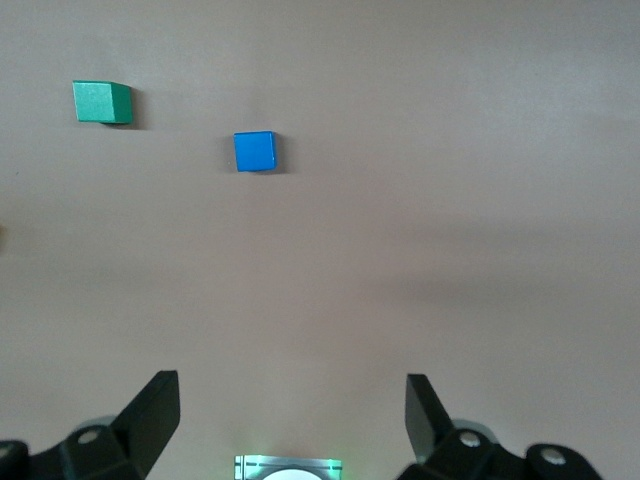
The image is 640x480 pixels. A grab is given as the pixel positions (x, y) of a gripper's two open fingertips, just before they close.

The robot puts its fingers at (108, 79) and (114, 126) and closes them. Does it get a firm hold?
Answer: Yes

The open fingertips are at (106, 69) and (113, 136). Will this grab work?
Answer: Yes

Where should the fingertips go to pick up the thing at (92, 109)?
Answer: [[102, 76], [111, 130]]

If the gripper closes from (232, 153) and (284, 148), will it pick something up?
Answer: Yes

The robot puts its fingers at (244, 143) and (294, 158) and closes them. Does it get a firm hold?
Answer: No

